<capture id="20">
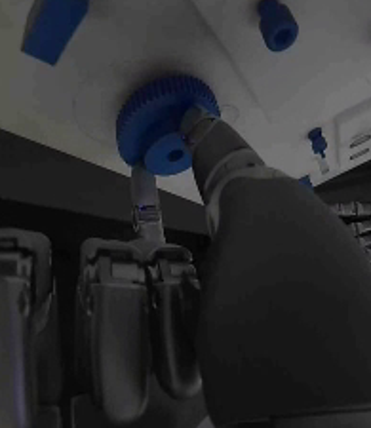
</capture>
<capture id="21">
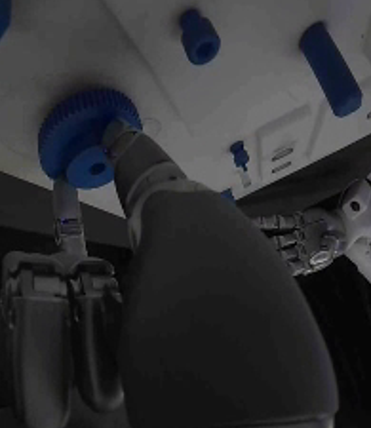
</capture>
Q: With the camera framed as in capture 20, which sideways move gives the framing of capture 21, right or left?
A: right
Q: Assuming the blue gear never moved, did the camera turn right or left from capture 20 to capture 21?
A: right
